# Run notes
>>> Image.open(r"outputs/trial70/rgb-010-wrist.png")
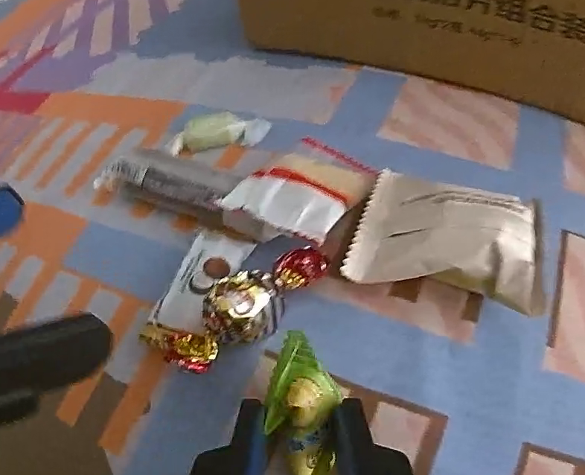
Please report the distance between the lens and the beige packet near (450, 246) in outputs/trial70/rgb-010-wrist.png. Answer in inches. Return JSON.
{"answer_in": 5.3}

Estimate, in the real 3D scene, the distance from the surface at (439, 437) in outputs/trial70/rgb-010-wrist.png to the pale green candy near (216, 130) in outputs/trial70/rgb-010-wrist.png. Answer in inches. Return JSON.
{"answer_in": 6.3}

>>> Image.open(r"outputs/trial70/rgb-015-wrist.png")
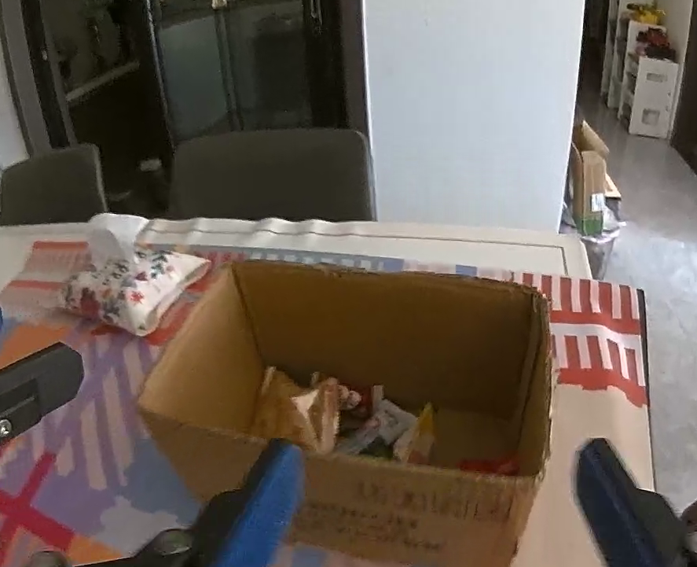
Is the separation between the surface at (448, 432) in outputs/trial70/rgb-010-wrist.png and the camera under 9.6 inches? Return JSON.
{"answer": true}

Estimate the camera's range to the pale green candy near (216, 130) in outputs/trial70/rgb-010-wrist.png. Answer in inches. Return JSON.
{"answer_in": 8.2}

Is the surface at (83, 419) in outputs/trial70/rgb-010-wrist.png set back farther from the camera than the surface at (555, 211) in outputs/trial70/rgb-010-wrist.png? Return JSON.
{"answer": false}

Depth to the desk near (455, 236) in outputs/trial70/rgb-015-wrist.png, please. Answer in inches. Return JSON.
{"answer_in": 25.5}

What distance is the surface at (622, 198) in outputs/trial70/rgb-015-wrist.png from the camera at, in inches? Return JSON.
{"answer_in": 86.1}

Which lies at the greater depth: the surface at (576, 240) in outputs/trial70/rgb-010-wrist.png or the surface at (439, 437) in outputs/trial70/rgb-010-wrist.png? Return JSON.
{"answer": "surface at (576, 240) in outputs/trial70/rgb-010-wrist.png"}

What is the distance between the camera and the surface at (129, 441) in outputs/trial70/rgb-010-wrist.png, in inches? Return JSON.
{"answer_in": 5.2}

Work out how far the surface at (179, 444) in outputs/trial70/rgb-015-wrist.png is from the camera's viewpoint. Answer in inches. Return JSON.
{"answer_in": 10.5}

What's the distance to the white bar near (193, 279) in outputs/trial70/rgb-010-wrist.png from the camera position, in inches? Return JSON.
{"answer_in": 6.0}

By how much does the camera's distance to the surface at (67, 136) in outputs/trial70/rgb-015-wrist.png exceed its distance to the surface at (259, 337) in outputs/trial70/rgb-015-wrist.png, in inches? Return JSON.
{"answer_in": 59.5}

